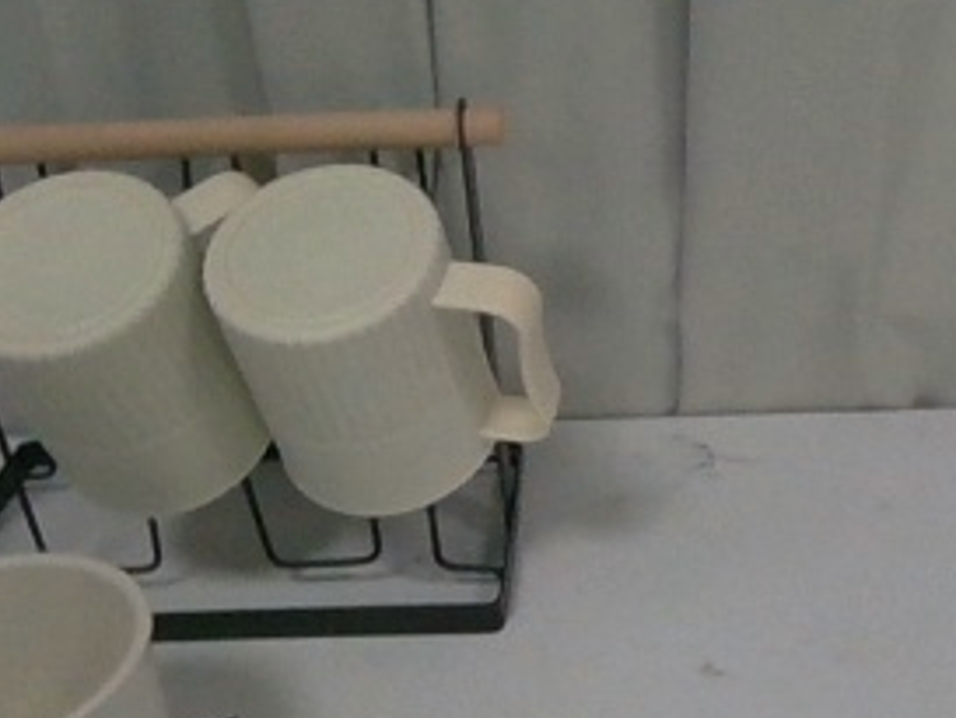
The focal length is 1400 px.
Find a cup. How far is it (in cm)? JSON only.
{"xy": [344, 302], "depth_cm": 42.0}
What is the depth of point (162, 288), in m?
0.421
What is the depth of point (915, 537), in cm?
56.3
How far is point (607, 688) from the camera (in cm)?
49.1
